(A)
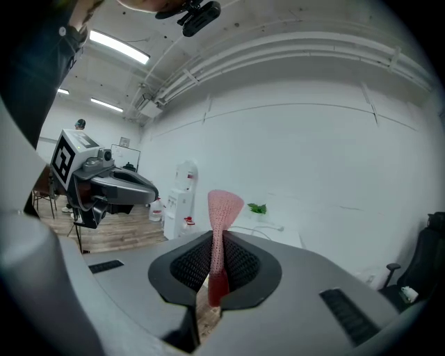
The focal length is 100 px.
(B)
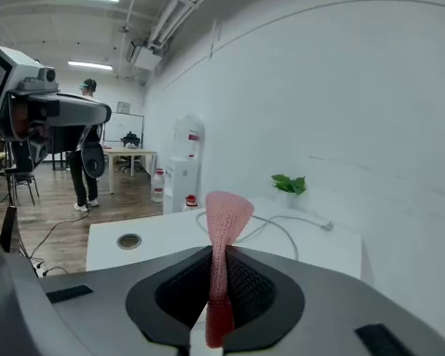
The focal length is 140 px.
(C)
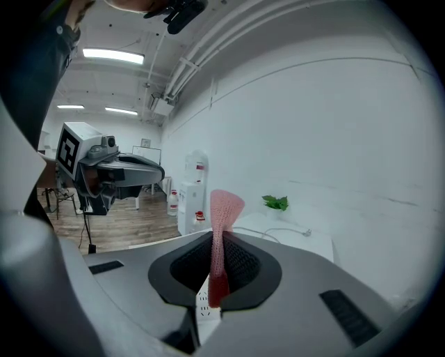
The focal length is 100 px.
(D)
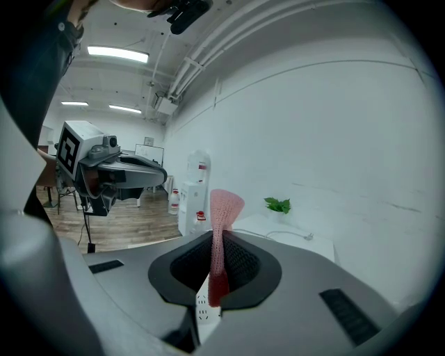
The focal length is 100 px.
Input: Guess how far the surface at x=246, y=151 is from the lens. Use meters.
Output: 1.0
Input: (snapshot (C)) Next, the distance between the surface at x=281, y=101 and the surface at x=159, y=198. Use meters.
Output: 3.6
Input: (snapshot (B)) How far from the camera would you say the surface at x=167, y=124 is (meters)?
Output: 2.3
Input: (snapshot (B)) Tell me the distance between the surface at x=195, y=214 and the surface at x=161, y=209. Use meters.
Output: 1.8
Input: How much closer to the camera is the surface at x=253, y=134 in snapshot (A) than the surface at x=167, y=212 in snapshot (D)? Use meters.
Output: 1.0
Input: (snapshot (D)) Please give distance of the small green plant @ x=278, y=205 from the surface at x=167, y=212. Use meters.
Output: 2.3
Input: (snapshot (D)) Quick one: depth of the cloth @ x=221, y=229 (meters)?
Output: 0.1
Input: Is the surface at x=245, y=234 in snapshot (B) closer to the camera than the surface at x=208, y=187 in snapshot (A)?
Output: yes
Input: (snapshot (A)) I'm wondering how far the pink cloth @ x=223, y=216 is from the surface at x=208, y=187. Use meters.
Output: 1.4
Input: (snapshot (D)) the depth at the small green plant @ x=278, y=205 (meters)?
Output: 0.7
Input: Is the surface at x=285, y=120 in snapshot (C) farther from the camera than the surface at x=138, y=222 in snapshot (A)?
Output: no
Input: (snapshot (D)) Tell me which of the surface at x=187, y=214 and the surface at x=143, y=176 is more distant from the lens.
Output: surface at x=187, y=214
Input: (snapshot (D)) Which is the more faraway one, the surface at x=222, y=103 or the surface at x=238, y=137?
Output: surface at x=222, y=103
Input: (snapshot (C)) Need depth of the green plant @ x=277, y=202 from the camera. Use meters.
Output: 0.7
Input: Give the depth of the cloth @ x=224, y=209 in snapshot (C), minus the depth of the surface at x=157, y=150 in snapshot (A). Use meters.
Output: -2.5
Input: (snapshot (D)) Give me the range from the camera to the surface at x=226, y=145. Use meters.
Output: 1.2
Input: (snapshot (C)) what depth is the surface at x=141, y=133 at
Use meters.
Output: 3.8
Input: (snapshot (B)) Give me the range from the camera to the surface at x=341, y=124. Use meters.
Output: 0.6
